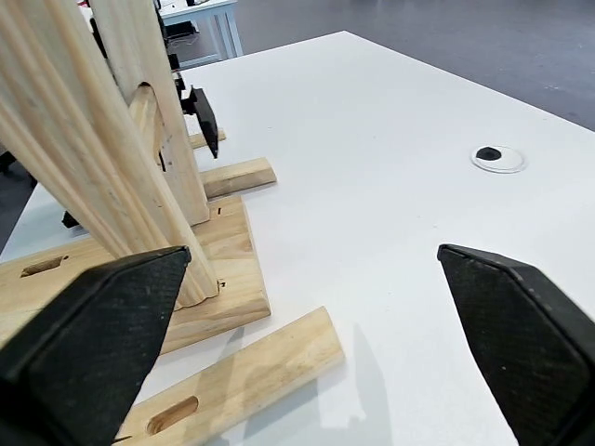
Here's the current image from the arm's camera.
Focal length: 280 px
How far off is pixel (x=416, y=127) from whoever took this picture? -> 39.3 centimetres.
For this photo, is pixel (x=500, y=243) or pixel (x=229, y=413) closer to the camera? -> Pixel (x=229, y=413).
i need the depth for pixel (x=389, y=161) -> 34.9 centimetres.
